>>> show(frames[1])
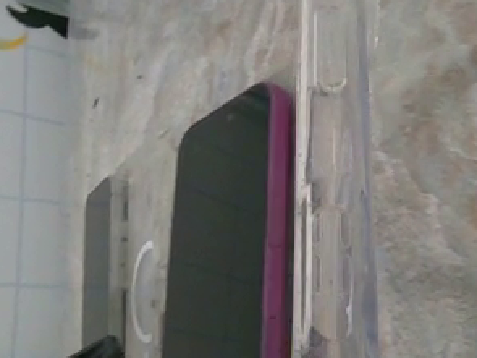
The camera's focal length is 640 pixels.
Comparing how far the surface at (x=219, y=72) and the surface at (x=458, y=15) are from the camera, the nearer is the surface at (x=458, y=15).
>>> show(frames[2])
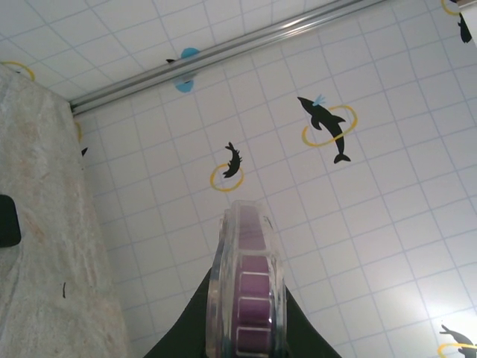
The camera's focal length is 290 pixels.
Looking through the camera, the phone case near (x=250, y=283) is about 7 cm away.
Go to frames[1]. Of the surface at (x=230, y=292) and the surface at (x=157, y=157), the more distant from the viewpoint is the surface at (x=157, y=157).
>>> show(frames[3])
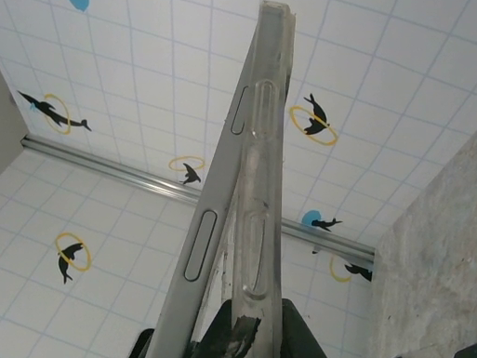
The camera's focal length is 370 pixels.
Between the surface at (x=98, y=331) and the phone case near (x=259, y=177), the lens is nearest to the phone case near (x=259, y=177).
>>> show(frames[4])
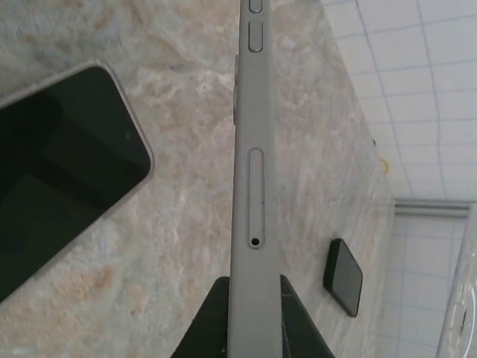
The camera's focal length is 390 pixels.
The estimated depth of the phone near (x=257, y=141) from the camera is 9 cm.
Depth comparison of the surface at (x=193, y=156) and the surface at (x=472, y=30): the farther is the surface at (x=472, y=30).
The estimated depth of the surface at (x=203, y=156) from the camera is 30 cm.
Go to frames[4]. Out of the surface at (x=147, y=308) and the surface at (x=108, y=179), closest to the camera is the surface at (x=108, y=179).
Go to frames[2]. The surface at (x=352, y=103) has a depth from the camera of 68 cm.
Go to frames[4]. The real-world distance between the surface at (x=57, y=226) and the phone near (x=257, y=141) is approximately 13 cm.
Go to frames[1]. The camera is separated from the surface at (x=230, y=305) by 22 cm.
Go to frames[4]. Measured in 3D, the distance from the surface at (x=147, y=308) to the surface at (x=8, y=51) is 16 cm.
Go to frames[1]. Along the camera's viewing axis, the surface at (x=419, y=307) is 16 cm out.
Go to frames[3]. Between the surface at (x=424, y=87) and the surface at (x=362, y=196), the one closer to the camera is the surface at (x=424, y=87).
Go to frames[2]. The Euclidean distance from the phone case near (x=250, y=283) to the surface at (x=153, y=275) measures 67 cm.
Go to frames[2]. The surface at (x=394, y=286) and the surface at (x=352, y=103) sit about 42 cm from each other.
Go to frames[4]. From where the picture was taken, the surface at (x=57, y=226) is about 18 cm away.
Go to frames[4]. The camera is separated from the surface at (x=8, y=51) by 17 cm.
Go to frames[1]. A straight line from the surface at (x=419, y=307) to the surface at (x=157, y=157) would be 22 cm long.
